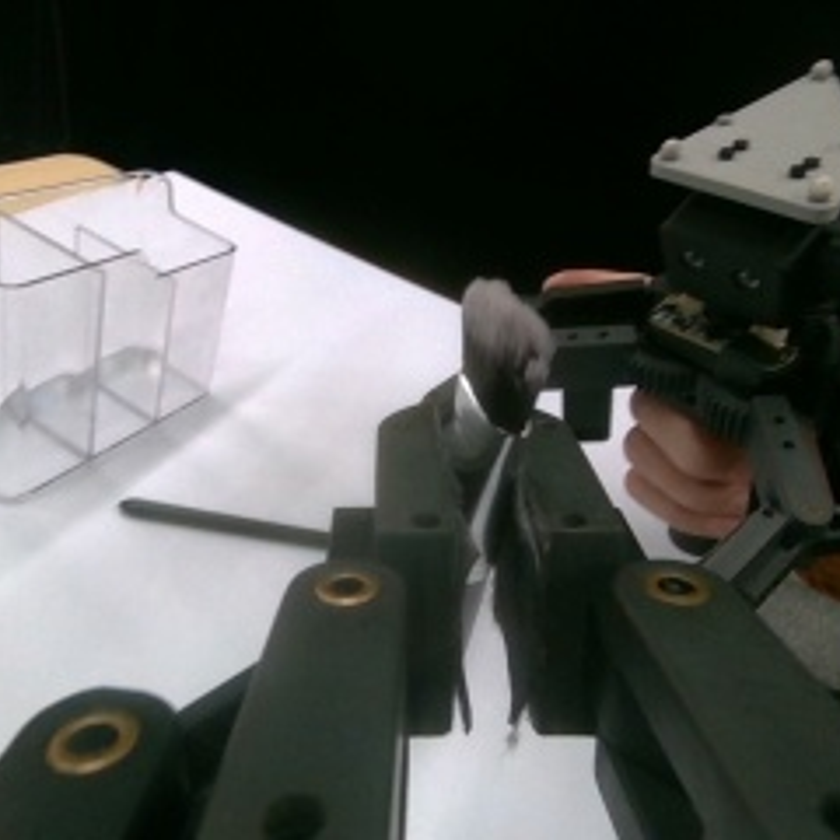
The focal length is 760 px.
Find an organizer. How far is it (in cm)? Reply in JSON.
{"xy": [64, 278], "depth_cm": 26.8}
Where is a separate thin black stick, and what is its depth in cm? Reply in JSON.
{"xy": [141, 509], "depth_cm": 32.0}
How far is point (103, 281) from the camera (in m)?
0.286
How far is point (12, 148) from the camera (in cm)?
119.9
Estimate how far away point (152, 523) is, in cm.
32.0
